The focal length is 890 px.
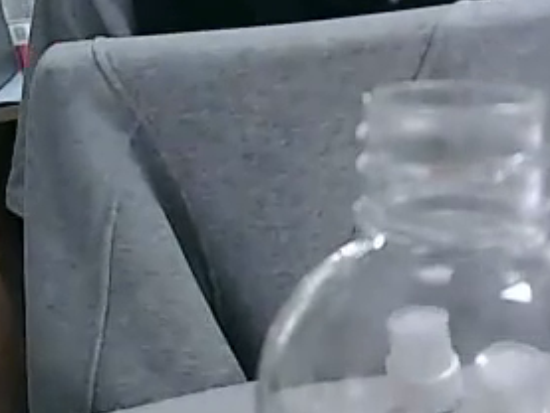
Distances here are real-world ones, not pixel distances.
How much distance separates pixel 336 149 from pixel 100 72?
12.6cm

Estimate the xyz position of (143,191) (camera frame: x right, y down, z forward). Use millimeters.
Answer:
(-69, -7, 498)

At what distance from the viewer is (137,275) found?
20.11 inches

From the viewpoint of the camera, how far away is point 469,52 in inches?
18.39

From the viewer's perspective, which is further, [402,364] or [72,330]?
[72,330]

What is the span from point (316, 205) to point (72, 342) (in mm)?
161

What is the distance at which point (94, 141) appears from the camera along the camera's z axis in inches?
19.46

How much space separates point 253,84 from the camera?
47.7cm

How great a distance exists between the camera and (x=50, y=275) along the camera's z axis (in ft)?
1.72

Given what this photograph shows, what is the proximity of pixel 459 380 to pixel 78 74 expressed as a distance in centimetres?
43.2

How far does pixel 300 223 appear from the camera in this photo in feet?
1.65

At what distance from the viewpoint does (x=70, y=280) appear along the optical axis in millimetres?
520

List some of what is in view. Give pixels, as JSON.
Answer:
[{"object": "clear bottle", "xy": [449, 374]}]

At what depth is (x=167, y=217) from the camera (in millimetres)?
509

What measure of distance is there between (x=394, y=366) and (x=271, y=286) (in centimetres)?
43.9

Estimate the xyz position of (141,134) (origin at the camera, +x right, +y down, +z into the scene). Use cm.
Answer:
(-6.8, -3.7, 49.1)
